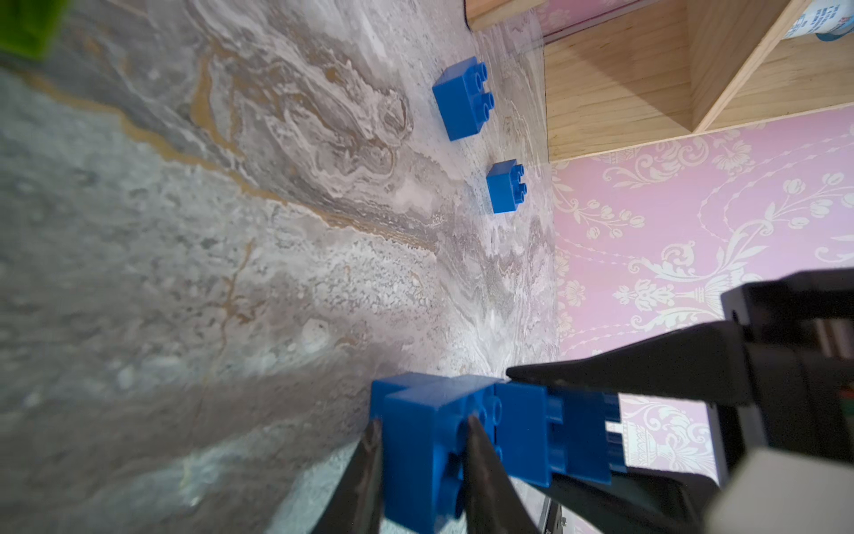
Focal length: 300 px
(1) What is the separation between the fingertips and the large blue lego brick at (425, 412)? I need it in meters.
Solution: 0.014 meters
